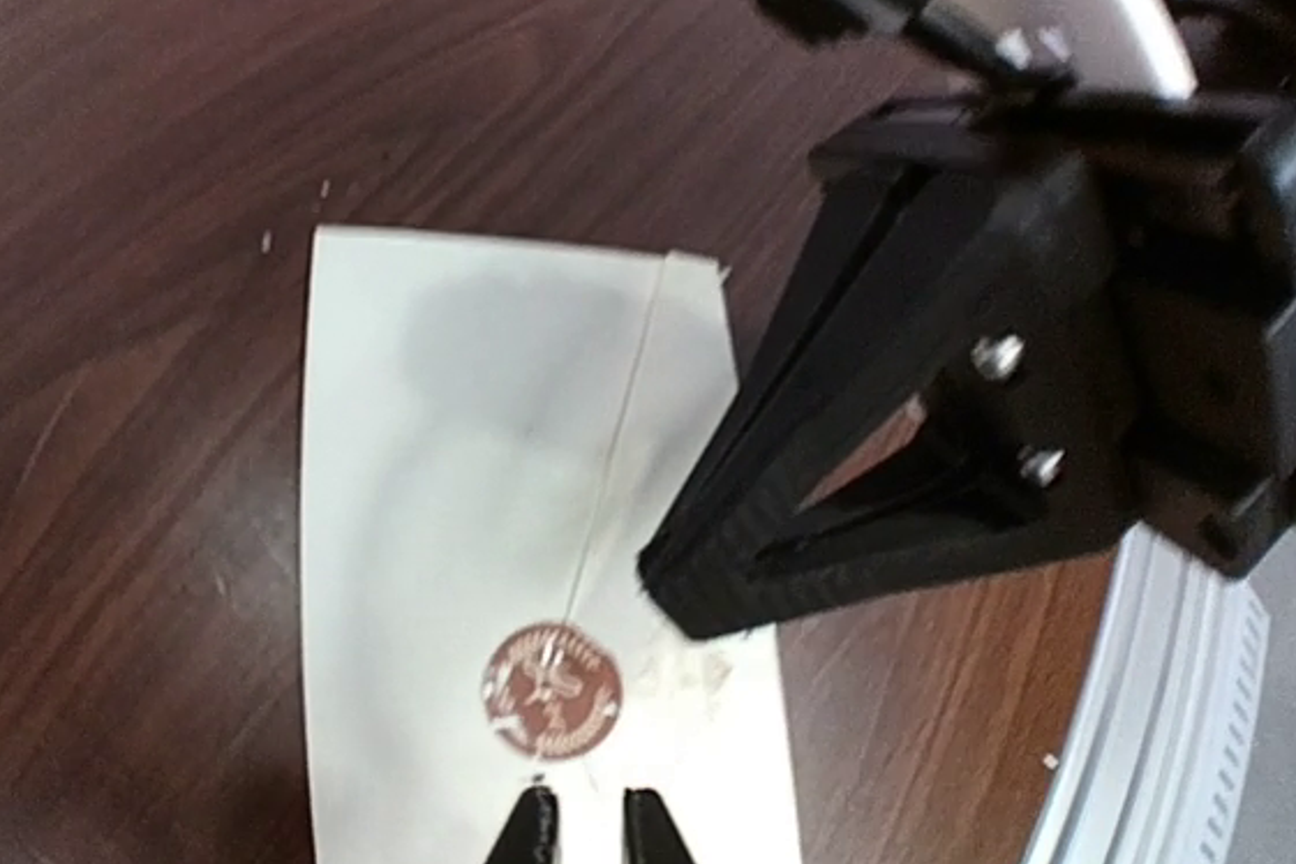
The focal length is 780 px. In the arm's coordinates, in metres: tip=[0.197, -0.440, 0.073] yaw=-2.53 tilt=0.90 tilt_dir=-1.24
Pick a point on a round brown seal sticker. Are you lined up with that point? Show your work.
Round brown seal sticker: pixel (550, 684)
Going straight down, the gripper lands at: (490, 794)
Gap right in the picture ~ 0.013 m
Gap up in the picture ~ 0.024 m
Picture right, in the arm's axes = (cos(yaw), sin(yaw)) = (cos(-2.53), sin(-2.53)) = (-0.819, -0.574)
Picture up, in the arm's axes = (-sin(yaw), cos(yaw)) = (0.574, -0.819)
Move = gap right * picture right + gap up * picture up = 0.013 * (-0.819, -0.574) + 0.024 * (0.574, -0.819) = (0.003, -0.027) m
Target = tip + move = (0.197, -0.440) + (0.003, -0.027) = (0.200, -0.467) m
Distance to move = sqrt(0.003**2 + (-0.027)**2) = 0.027 m
Lined up (within 0.02 m)? 0.027 >= 0.02, so no
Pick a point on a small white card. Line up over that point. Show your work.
Small white card: pixel (514, 400)
Going straight down, the gripper lands at: (490, 794)
Gap right in the picture ~ 0.002 m
Gap up in the picture ~ 0.090 m
Picture right, in the arm's axes = (cos(yaw), sin(yaw)) = (cos(-2.53), sin(-2.53)) = (-0.819, -0.574)
Picture up, in the arm's axes = (-sin(yaw), cos(yaw)) = (0.574, -0.819)
Move = gap right * picture right + gap up * picture up = 0.002 * (-0.819, -0.574) + 0.090 * (0.574, -0.819) = (0.050, -0.075) m
Target = tip + move = (0.197, -0.440) + (0.050, -0.075) = (0.247, -0.515) m
Distance to move = sqrt(0.050**2 + (-0.075)**2) = 0.090 m
Lined up before the move (within 0.02 m)? 0.090 >= 0.02, so no
